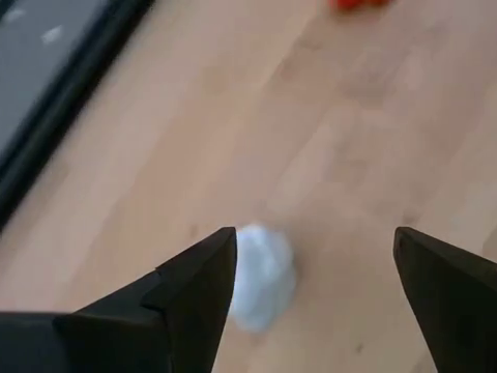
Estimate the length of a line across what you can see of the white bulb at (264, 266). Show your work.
Physical size ≈ 5.9 cm
Edge pixels: (259, 332), (268, 229)
Size in pixels = sqrt((268 - 259)^2 + (332 - 229)^2) = 103 px
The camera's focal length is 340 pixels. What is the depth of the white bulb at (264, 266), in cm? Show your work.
Depth = focal length * physical size / size in pixels = 340 * 5.9 / 103 = 19.5 cm
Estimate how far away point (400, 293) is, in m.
0.226
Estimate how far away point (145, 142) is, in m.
0.250
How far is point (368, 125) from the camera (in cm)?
24.0
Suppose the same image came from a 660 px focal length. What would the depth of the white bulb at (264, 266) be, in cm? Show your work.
Depth = focal length * physical size / size in pixels = 660 * 5.9 / 103 = 37.8 cm
